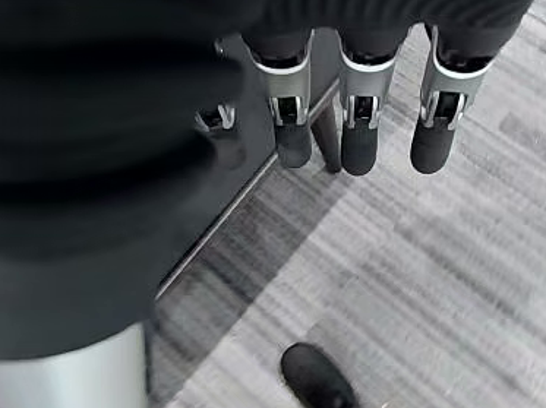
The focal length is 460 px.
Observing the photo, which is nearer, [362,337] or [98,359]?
[98,359]

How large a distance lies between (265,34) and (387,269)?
0.513 meters

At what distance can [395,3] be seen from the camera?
0.088m

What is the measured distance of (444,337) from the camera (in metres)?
0.536

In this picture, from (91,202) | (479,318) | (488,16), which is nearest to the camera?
(91,202)

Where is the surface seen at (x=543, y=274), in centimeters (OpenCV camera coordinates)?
(33.3, 8.5, 53.2)

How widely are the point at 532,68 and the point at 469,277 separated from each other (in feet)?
0.999

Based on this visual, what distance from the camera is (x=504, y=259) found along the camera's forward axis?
21.62 inches

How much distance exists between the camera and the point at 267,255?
0.621 meters

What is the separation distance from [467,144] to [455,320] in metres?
0.239

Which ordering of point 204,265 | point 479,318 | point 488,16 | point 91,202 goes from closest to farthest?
1. point 91,202
2. point 488,16
3. point 479,318
4. point 204,265

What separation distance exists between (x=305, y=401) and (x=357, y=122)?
0.447m

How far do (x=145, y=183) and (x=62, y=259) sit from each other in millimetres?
14

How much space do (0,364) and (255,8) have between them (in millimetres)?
62

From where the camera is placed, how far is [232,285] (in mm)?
619

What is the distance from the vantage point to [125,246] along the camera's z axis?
6.4 centimetres

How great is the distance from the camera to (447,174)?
604mm

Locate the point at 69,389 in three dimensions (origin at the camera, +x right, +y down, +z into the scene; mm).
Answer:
(-29, 27, 67)

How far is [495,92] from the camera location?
62.8cm

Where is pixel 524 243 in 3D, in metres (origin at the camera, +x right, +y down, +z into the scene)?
(0.316, 0.048, 0.550)

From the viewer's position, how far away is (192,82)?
65mm

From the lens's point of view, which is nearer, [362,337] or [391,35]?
[391,35]
